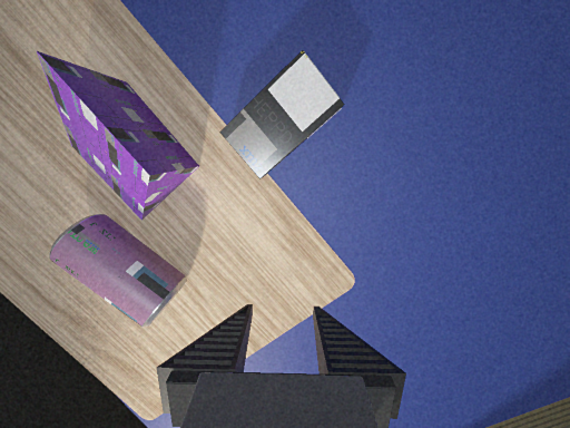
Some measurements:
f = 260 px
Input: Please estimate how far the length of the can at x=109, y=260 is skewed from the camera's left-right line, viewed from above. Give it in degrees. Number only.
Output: 40
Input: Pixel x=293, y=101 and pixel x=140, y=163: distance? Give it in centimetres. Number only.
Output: 13.5
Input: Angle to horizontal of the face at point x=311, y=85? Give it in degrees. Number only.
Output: 0
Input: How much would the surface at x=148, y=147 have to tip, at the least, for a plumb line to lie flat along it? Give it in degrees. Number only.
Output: 0
